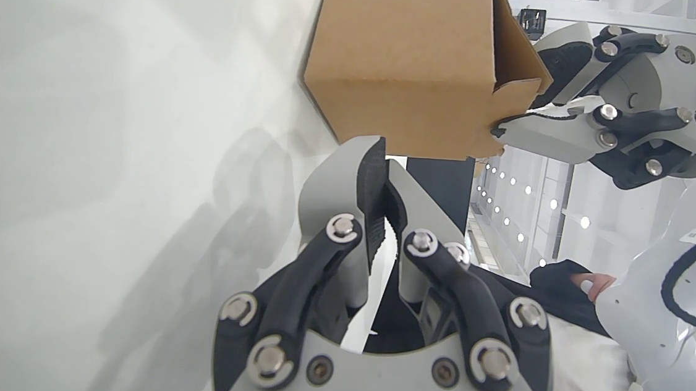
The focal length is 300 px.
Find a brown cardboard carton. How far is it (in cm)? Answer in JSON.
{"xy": [420, 55], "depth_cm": 12.7}
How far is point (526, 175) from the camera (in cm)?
578.2
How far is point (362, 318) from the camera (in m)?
0.342
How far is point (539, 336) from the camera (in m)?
0.065
